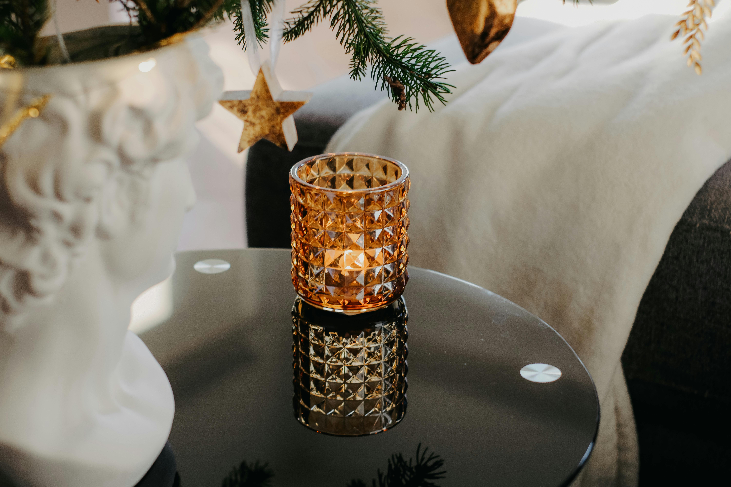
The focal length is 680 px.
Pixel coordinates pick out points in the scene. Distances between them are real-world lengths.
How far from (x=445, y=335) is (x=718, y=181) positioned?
53cm

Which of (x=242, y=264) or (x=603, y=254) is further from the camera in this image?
(x=603, y=254)

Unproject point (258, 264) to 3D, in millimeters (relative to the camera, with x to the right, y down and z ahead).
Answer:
(-125, 25, 796)

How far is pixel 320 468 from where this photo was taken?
0.48 meters

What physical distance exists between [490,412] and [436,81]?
0.66 m

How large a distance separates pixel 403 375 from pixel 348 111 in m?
0.74

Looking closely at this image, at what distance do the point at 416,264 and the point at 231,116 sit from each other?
5.08 feet

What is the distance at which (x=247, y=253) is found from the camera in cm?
83

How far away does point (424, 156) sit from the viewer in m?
1.08

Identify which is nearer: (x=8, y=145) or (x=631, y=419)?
(x=8, y=145)

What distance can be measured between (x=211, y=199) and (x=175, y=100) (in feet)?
5.70

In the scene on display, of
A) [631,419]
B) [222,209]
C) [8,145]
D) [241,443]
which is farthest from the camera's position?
[222,209]

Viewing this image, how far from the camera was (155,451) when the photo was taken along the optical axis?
460 millimetres

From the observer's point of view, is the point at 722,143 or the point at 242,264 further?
the point at 722,143

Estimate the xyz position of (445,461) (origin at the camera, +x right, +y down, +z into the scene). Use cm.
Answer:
(6, 16, 49)

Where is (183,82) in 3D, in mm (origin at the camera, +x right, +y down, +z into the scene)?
(-98, -86, 367)

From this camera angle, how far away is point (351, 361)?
0.60 m

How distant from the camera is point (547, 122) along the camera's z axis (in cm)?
104

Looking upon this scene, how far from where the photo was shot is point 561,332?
983 mm

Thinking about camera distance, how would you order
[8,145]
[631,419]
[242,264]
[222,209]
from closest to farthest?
[8,145] → [242,264] → [631,419] → [222,209]

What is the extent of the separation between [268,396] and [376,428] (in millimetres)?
97

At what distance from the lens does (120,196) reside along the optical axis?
0.38 metres

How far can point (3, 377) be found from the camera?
40cm
